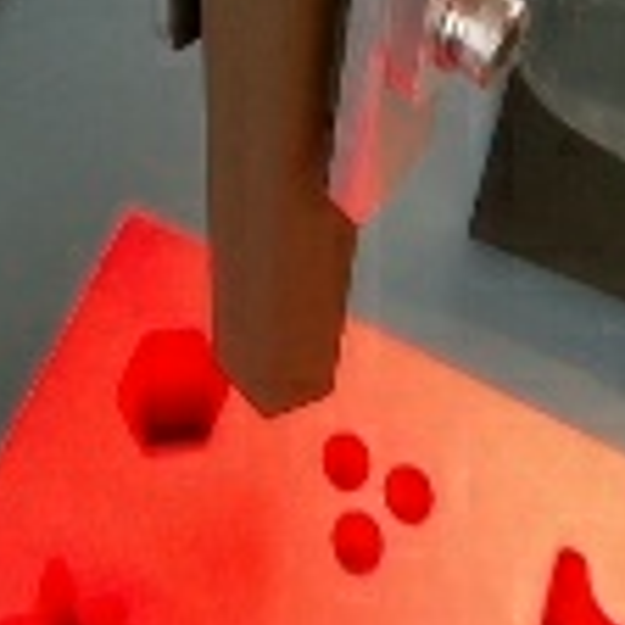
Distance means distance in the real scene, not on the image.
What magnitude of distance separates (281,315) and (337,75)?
50 mm

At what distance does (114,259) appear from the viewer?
0.300 m

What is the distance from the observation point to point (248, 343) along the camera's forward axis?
0.602 feet

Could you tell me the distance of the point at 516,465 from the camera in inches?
10.96

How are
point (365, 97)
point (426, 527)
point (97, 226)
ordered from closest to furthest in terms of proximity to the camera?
point (365, 97) → point (426, 527) → point (97, 226)

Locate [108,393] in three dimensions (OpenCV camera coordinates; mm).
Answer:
(-65, 19, 277)

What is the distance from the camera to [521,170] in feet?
1.147

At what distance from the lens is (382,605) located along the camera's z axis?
255 millimetres

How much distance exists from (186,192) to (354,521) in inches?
6.10

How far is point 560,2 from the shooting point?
405 millimetres

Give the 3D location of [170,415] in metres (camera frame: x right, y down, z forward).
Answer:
(-0.051, 0.028, 0.313)

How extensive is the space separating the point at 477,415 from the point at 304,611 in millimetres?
75

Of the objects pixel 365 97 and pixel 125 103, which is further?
pixel 125 103

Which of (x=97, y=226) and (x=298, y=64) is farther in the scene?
(x=97, y=226)

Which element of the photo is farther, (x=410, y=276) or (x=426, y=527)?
(x=410, y=276)

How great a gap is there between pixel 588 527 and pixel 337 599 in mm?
78

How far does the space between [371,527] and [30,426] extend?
107 mm

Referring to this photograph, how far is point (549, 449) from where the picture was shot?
28.2cm

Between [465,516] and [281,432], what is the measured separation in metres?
0.058

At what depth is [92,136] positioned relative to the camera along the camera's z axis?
1.273ft

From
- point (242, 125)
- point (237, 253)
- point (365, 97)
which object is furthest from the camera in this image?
point (237, 253)

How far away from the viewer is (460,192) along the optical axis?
392mm

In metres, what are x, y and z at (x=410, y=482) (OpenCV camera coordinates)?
(0.030, 0.039, 0.277)
